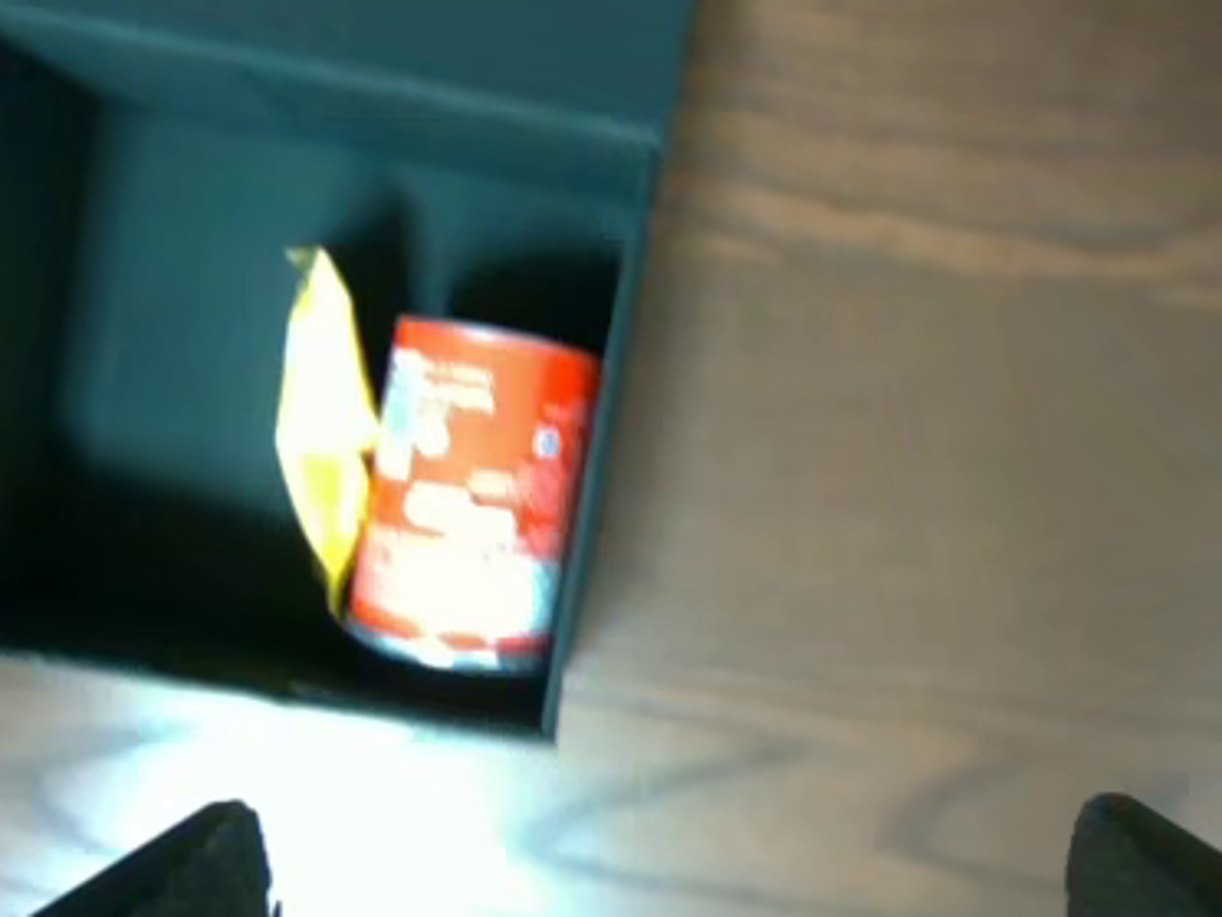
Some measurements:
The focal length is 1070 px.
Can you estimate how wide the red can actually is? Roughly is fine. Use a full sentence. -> The real width of the red can is roughly 6 centimeters.
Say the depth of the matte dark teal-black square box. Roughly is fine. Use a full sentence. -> As far as I can tell, the matte dark teal-black square box is 30 centimeters from the camera.
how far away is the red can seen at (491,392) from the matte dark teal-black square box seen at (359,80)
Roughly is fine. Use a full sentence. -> The matte dark teal-black square box seen at (359,80) and the red can seen at (491,392) are 9 centimeters apart.
